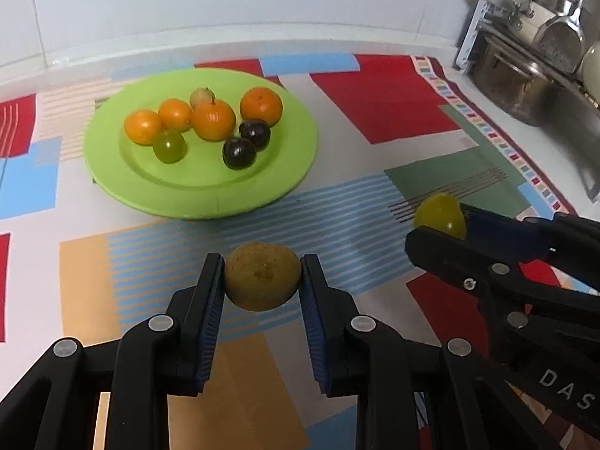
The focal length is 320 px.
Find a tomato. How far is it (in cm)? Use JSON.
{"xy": [439, 215], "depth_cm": 13.1}
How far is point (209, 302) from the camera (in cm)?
9.1
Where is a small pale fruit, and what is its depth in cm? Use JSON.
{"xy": [202, 96], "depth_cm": 31.4}
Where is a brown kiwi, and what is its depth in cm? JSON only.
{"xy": [262, 275], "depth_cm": 10.3}
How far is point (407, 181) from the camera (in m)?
0.297
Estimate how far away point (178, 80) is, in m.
0.351
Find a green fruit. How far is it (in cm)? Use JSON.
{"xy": [169, 145], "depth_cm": 26.2}
